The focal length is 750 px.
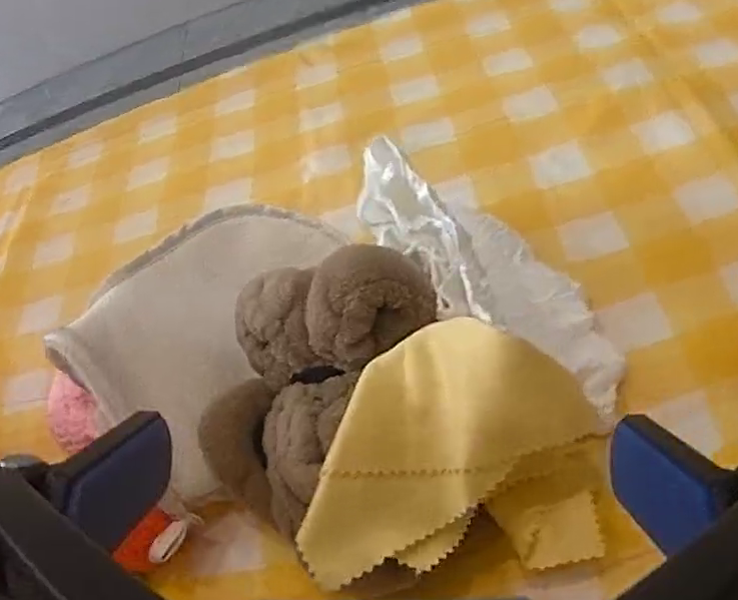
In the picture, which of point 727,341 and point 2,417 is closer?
point 727,341

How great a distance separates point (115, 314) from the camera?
0.986 feet

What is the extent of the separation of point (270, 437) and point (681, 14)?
14.45 inches

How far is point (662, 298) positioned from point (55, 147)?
0.456 meters

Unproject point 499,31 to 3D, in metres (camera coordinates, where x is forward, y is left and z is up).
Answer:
(0.469, -0.086, 0.176)

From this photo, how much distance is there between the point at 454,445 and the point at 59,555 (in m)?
0.169

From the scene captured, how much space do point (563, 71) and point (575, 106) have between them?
3.5 centimetres

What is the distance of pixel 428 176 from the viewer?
0.394 meters

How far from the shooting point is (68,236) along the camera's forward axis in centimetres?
45.5

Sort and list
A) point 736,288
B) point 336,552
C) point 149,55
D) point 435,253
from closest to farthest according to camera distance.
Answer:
1. point 336,552
2. point 435,253
3. point 736,288
4. point 149,55

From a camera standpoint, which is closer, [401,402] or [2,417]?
[401,402]

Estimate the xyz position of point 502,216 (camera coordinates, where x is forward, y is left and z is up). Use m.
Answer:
(0.361, -0.065, 0.040)

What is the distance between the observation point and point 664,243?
1.055ft

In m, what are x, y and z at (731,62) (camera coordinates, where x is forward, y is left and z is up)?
(0.384, -0.210, 0.135)

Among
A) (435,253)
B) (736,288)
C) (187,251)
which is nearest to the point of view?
(435,253)

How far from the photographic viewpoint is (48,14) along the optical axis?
58.33 inches

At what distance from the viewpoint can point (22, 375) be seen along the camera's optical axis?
38.4 cm

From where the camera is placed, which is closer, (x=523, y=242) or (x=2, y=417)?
(x=523, y=242)

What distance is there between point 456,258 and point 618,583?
0.126 metres

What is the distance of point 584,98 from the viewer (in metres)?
0.401

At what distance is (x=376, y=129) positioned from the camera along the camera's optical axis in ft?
1.431

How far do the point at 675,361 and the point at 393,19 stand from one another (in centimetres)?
34.4

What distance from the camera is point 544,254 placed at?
13.29 inches
